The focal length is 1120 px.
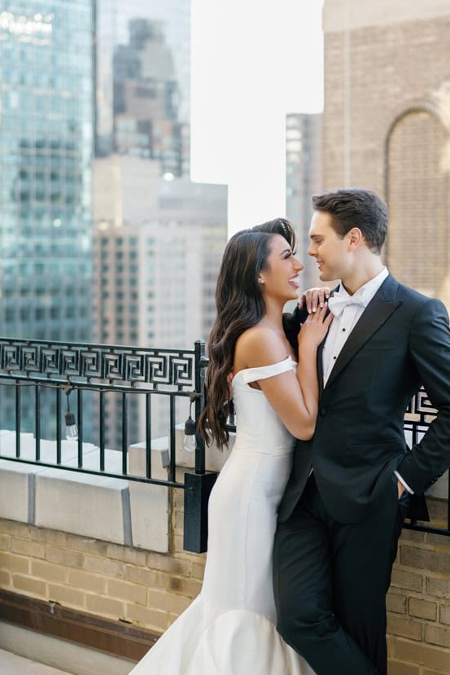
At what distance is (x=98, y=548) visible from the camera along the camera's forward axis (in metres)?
4.74

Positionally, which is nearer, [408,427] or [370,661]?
[370,661]

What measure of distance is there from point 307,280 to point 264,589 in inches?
2823

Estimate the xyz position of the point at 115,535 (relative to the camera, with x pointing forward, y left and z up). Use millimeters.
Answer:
(4629, 457, -822)

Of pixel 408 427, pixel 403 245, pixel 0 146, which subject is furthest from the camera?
pixel 0 146

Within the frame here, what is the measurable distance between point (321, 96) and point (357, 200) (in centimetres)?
2784

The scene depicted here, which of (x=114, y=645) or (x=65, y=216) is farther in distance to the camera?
(x=65, y=216)

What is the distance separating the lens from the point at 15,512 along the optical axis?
5039 mm

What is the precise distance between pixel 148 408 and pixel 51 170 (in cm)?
6934

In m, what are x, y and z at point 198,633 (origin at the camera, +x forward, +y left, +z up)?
(3.46, 0.08, -0.92)

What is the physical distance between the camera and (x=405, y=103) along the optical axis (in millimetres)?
29151

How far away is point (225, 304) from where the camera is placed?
3487 mm

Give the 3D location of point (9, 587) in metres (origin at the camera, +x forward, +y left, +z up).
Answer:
(5.12, 0.99, -1.15)

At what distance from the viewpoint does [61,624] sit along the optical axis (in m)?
4.82

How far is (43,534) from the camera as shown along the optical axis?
196 inches

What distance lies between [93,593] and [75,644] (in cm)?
24

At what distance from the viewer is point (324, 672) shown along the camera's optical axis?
325 centimetres

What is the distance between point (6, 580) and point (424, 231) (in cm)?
2504

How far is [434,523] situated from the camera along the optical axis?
3.63m

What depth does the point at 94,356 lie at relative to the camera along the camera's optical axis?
478 centimetres

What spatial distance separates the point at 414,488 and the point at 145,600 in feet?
5.65

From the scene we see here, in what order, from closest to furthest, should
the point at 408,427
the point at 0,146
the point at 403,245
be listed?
the point at 408,427
the point at 403,245
the point at 0,146

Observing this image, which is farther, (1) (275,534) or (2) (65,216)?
(2) (65,216)
